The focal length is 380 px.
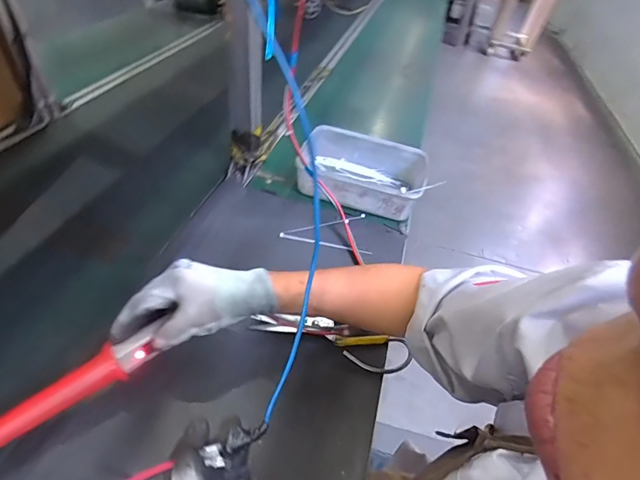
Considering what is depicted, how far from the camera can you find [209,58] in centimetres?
96.9

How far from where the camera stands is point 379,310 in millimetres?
404

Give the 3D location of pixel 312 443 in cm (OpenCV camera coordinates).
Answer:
(-0.8, 21.1, 39.4)

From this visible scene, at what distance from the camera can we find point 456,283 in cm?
37.8

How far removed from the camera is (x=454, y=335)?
1.034ft

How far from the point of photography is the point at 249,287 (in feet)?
1.232

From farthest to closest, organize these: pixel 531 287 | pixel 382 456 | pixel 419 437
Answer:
pixel 419 437, pixel 382 456, pixel 531 287

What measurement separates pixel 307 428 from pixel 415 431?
2.761ft

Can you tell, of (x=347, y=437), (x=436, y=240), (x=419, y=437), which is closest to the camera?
(x=347, y=437)

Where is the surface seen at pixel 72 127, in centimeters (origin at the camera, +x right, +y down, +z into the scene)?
(-52.8, -24.0, 80.5)

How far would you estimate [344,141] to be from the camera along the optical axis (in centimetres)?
74.3

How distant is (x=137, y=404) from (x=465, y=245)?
159.1 centimetres

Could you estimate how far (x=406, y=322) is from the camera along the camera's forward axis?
1.340ft

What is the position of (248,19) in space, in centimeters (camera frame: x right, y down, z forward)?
(-10.1, -31.2, 53.6)

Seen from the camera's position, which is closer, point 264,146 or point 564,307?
point 564,307

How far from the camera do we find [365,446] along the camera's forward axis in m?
0.401

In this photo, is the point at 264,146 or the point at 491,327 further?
the point at 264,146

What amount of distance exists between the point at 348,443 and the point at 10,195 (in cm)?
70.0

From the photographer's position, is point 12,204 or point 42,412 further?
point 12,204

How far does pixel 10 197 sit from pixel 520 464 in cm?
82.2

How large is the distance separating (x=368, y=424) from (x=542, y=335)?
0.248 m

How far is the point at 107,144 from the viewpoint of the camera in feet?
2.454

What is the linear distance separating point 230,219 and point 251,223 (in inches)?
1.32
